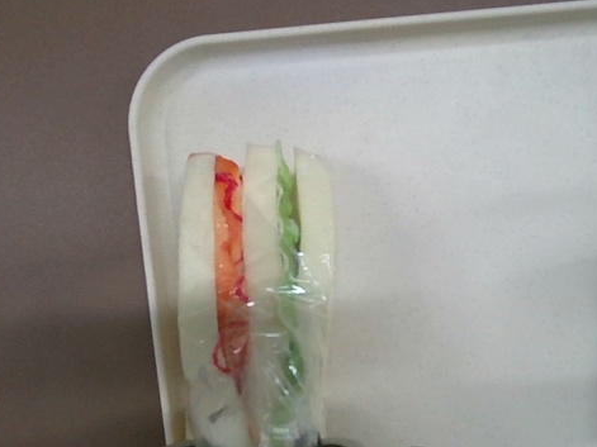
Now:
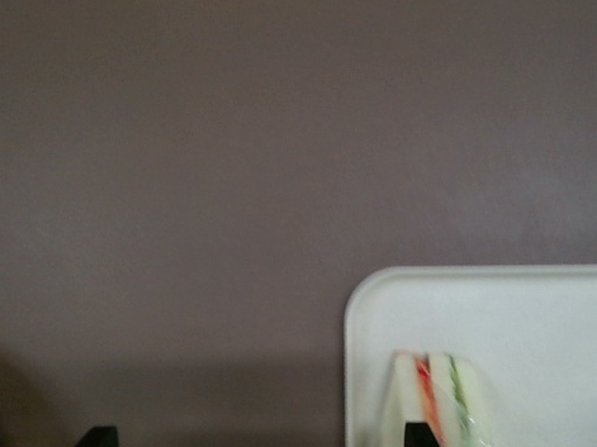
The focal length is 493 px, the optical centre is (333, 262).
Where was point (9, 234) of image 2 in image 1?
out of view
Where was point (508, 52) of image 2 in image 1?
out of view
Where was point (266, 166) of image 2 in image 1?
out of view
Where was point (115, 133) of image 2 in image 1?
out of view
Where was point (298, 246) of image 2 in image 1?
[51, 20]
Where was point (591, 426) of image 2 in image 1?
[507, 256]
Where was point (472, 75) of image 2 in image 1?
out of view
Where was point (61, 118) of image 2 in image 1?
out of view
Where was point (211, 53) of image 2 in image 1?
out of view
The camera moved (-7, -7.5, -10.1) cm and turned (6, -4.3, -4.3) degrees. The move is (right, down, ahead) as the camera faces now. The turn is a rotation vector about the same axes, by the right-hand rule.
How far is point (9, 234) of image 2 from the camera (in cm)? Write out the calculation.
Same point in image 1: out of view, so can't triangulate
Estimated depth ≈ 33.4 cm
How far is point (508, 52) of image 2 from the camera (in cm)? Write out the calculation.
Same point in image 1: out of view, so can't triangulate
Estimated depth ≈ 31.5 cm
